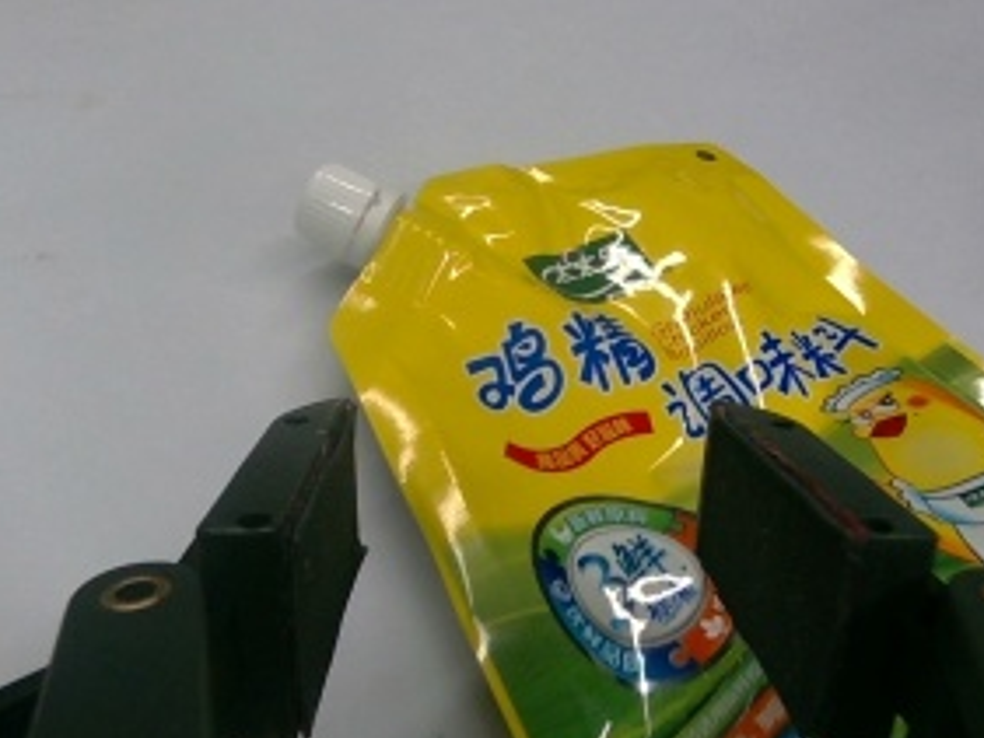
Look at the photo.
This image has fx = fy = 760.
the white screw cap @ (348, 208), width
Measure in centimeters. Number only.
2.0
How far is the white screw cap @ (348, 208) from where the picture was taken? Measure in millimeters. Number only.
178
